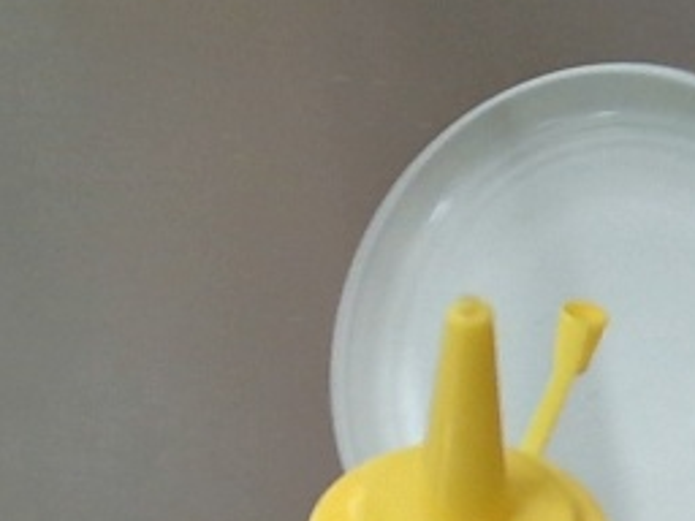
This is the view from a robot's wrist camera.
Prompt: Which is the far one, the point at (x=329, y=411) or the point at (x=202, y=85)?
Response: point at (x=202, y=85)

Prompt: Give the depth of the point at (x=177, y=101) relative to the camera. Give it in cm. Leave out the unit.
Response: 56.1

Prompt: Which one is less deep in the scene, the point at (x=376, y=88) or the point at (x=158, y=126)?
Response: point at (x=376, y=88)

